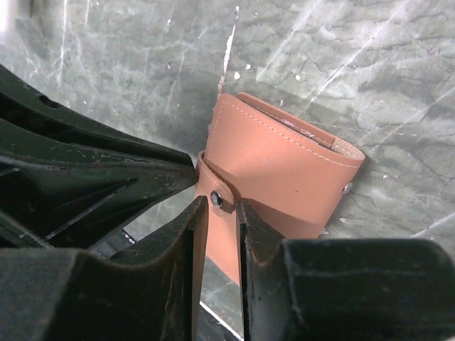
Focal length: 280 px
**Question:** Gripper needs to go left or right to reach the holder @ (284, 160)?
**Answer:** I'd say right.

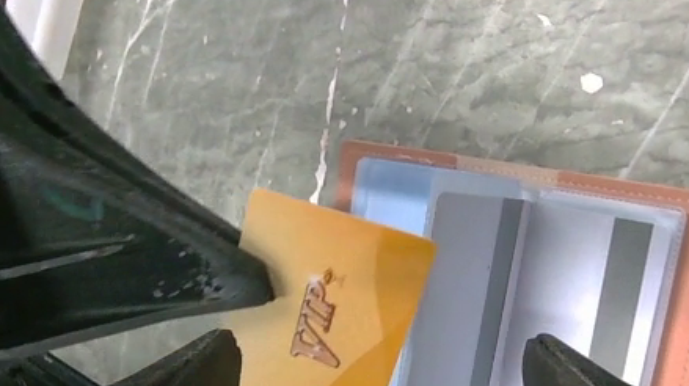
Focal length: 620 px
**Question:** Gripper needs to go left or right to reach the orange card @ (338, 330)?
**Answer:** I'd say left.

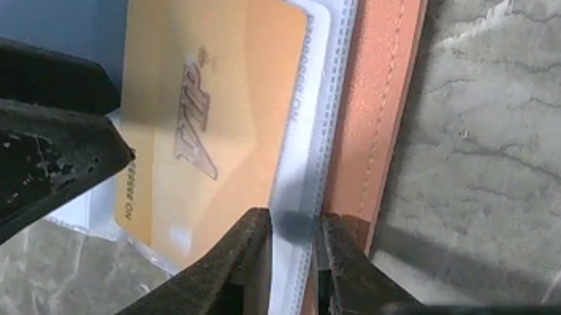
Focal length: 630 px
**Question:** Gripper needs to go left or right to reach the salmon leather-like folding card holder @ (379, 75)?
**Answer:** I'd say right.

